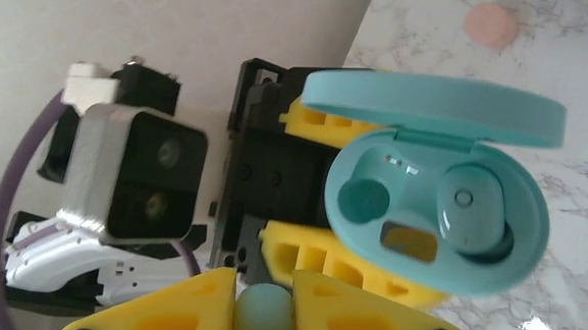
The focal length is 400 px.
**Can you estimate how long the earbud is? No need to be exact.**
around 0.02 m

